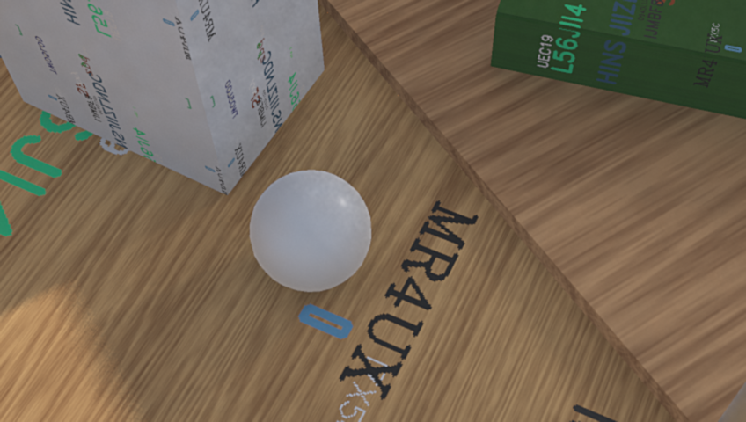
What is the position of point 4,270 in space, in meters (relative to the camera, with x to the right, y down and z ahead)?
(-0.128, 0.021, 0.334)

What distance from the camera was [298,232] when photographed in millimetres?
296

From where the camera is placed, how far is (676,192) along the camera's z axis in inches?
13.21

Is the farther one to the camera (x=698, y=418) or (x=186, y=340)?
(x=186, y=340)

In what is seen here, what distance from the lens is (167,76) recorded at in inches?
11.99

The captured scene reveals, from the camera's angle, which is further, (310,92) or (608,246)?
(310,92)

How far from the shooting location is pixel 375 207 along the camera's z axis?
34.5cm

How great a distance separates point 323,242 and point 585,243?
0.091m

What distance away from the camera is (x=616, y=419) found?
298 mm

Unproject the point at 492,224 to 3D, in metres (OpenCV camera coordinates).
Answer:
(0.042, 0.005, 0.339)

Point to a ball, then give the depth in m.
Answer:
(310, 230), 0.296 m

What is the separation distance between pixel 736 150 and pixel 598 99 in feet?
0.172

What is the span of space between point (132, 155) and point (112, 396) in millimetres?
97

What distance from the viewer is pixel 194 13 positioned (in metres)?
0.282

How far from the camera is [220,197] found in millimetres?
349

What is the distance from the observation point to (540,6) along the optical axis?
0.349 m

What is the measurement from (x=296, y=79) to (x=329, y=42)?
37mm

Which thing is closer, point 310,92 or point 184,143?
point 184,143
